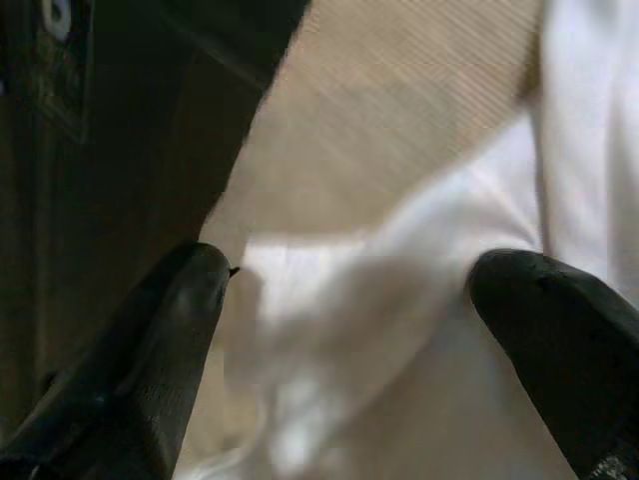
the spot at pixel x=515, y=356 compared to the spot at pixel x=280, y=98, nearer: spot at pixel x=515, y=356
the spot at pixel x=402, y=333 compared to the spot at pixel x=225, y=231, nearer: spot at pixel x=402, y=333
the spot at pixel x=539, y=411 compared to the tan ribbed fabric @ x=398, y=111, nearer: spot at pixel x=539, y=411
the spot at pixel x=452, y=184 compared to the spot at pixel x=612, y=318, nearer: spot at pixel x=612, y=318
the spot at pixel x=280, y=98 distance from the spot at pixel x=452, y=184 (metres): 0.051
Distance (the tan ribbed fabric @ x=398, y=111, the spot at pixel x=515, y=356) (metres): 0.064
